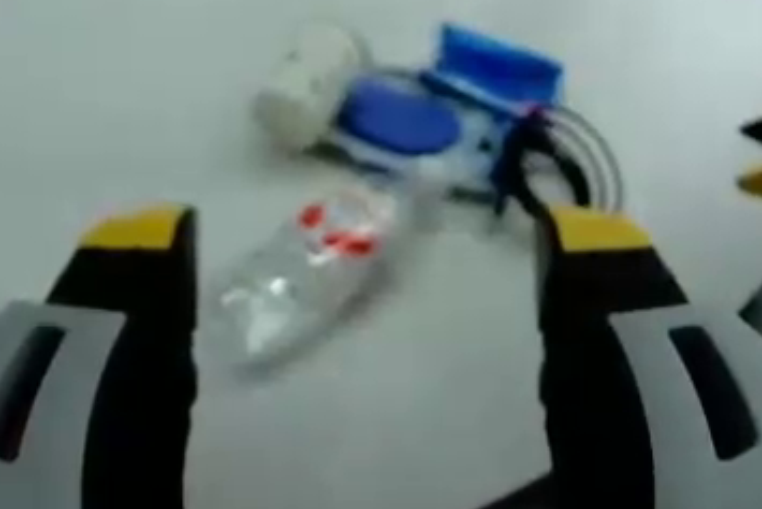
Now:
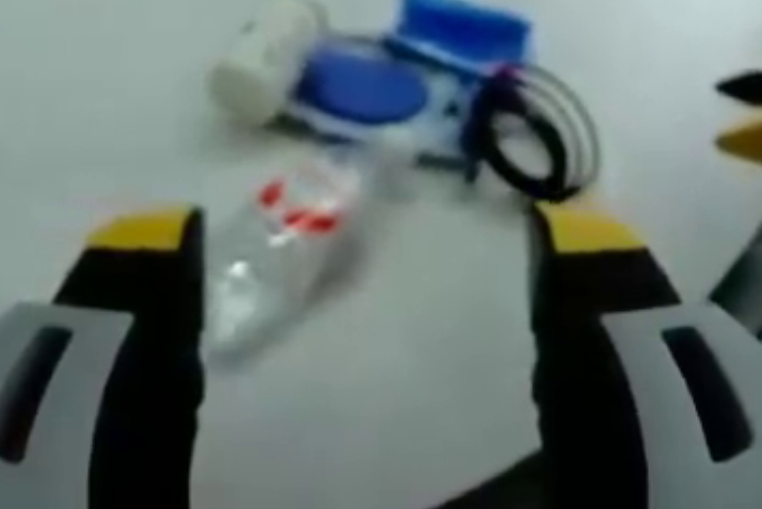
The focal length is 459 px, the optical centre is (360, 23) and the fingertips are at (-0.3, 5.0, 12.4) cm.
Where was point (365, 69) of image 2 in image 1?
[403, 102]
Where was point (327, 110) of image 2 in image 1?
[365, 139]
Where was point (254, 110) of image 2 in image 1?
[294, 135]
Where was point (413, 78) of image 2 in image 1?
[447, 112]
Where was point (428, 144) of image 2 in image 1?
[461, 178]
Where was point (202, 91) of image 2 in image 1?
[243, 113]
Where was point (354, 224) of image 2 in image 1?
[388, 249]
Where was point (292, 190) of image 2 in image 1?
[332, 214]
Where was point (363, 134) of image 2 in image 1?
[400, 164]
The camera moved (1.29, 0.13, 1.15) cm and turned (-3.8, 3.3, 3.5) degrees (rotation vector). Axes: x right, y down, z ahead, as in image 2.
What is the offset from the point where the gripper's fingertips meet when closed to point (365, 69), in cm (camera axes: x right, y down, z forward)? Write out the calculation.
Same point in image 1: (403, 102)
Lens distortion: small
Corrected for the turn = (403, 102) rotated by (3.8, -3.3, -3.5) degrees = (380, 69)
Disparity in x = 380 - 365 = 15 px
Pixels from centre = 380 - 360 = 20 px
Depth = (focal length * move right - pixels from centre * move ahead) / disparity = (459 * 1.29 - 20 * 1.15) / 15 = (592.11 - 23) / 15 = 569.11 / 15 = 37.9 cm
Right of the camera = (x - centre x) * depth / focal length = (365 - 360) * 37.9 / 459 = 0.4 cm
Down from the camera = (y - centre y) * depth / focal length = (69 - 23) * 37.9 / 459 = 3.8 cm
From the fingertips = (right, down, depth) - fingertips = (0.4, 3.8, 37.9) - (-0.3, 5.0, 12.4) = (0.7, -1.2, 25.5) cm
Would the fingertips close on that exact spot? no
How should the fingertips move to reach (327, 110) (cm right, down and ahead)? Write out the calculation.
Same point in image 1: (365, 139)
Lens distortion: small
Corrected for the turn = (365, 139) rotated by (3.8, -3.3, -3.5) degrees = (345, 107)
Disparity in x = 345 - 327 = 18 px
Pixels from centre = 345 - 360 = -15 px
Depth = (focal length * move right - pixels from centre * move ahead) / disparity = (459 * 1.29 - (-15) * 1.15) / 18 = (592.11 - (-17.25)) / 18 = 609.36 / 18 = 33.9 cm
Right of the camera = (x - centre x) * depth / focal length = (327 - 360) * 33.9 / 459 = -2.4 cm
Down from the camera = (y - centre y) * depth / focal length = (110 - 23) * 33.9 / 459 = 6.4 cm
From the fingertips = (right, down, depth) - fingertips = (-2.4, 6.4, 33.9) - (-0.3, 5.0, 12.4) = (-2.1, 1.4, 21.5) cm
Would the fingertips close on that exact spot? no
